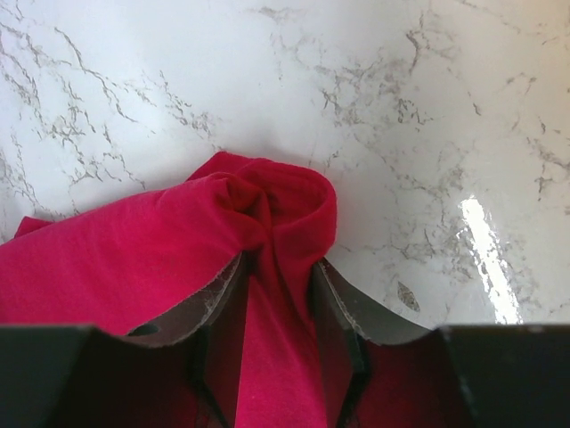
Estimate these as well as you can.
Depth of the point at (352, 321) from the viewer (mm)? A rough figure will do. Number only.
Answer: 79
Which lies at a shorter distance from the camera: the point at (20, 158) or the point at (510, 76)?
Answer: point at (510, 76)
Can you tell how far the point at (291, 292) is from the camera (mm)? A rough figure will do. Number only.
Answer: 145
